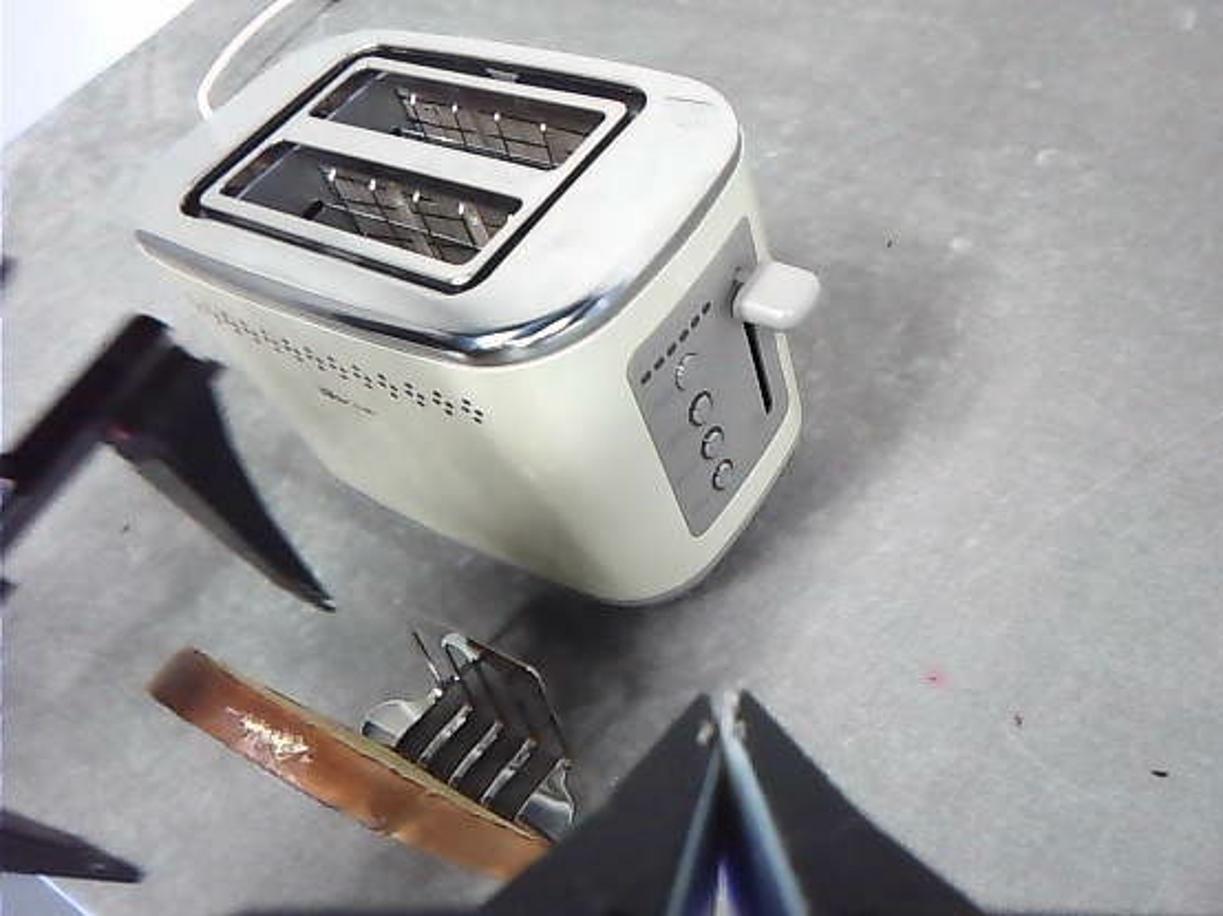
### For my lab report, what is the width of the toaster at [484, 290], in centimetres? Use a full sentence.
The real-world width of the toaster at [484, 290] is close to 28.7 cm.

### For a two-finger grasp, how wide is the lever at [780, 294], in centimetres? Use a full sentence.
The span of the lever at [780, 294] from edge to edge is 2.8 cm.

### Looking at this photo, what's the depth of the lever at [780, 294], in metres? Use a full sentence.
The lever at [780, 294] appears at a camera distance of 0.364 m.

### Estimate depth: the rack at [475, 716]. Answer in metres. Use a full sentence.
The estimated depth of the rack at [475, 716] from the camera is 0.435 m.

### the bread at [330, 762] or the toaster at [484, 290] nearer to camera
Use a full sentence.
Comparing how far the bread at [330, 762] and the toaster at [484, 290] are from the camera, the nearer is the bread.

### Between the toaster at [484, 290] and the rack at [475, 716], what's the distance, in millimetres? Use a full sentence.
Measured in 3D, the distance from the toaster at [484, 290] to the rack at [475, 716] is 196 mm.

